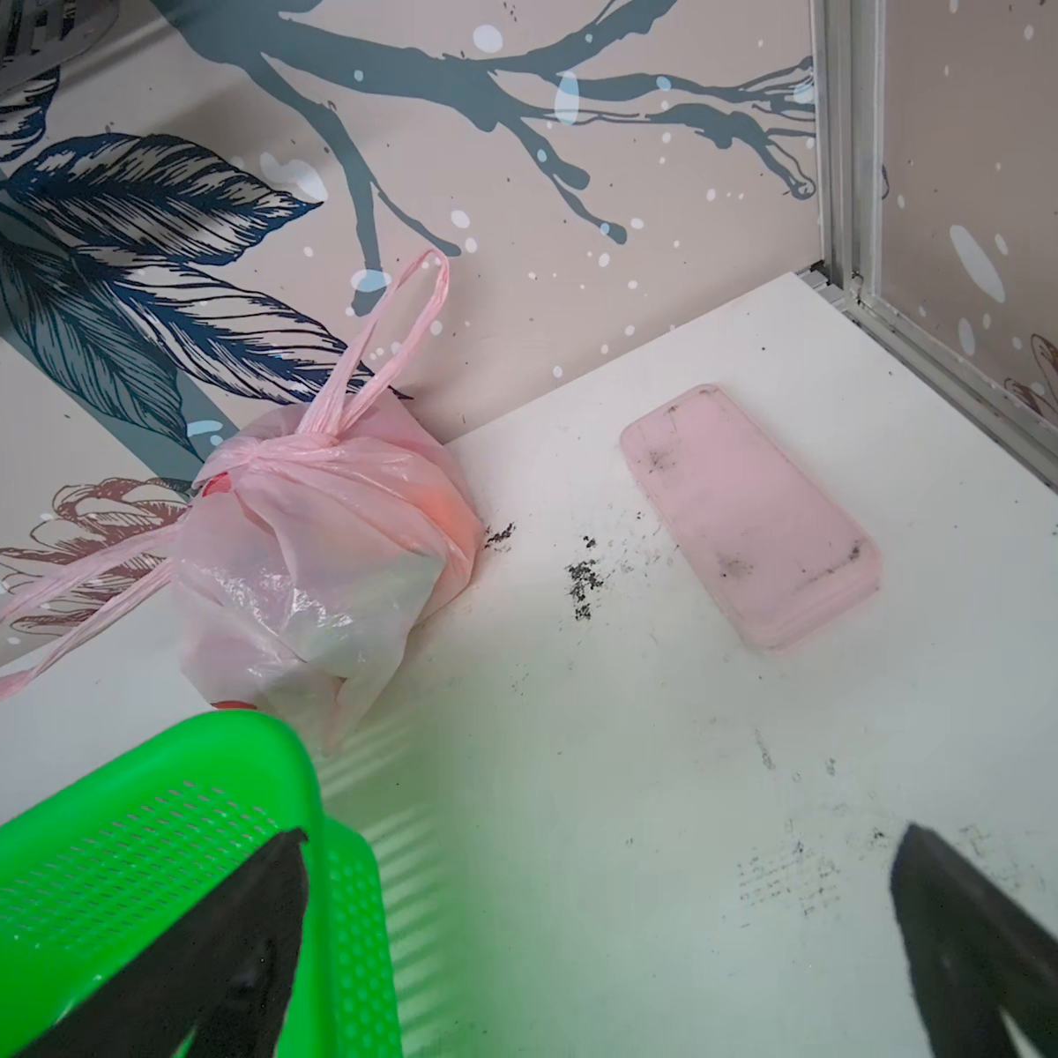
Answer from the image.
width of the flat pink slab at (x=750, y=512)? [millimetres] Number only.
92
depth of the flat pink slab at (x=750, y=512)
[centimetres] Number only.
37.2
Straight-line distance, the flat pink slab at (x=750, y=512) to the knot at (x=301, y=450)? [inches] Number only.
11.9
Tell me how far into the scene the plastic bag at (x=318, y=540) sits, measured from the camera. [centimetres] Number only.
35.8
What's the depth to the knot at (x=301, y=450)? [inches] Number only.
15.8
